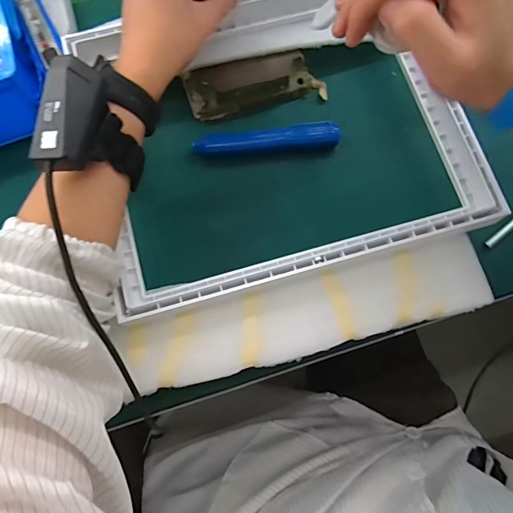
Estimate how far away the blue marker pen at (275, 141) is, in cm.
43.5
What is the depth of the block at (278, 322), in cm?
35.8
